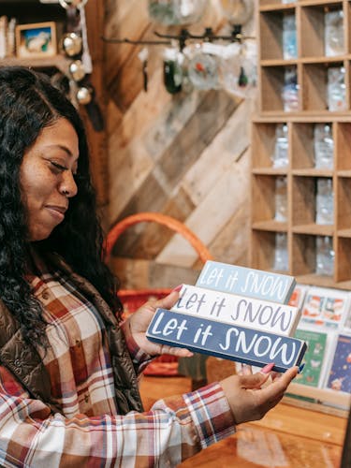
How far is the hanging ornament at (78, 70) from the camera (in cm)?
288.5
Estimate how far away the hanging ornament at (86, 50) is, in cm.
292.6
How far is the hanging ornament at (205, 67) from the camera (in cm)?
298.6
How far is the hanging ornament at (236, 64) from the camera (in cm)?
299.0
